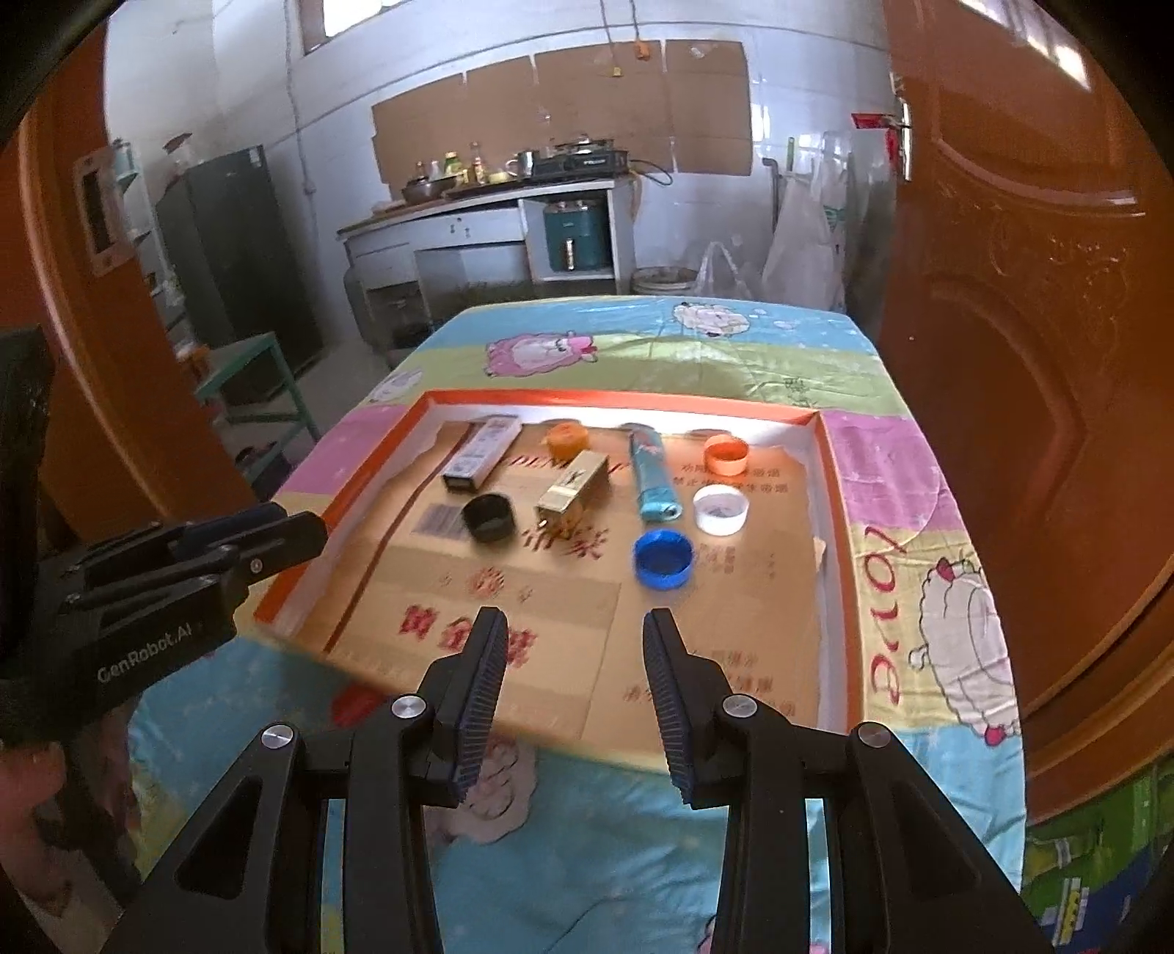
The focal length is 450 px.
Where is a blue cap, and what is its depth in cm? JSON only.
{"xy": [662, 555], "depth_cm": 22.4}
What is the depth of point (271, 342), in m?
1.228
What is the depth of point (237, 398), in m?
1.976
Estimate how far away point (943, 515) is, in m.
0.232
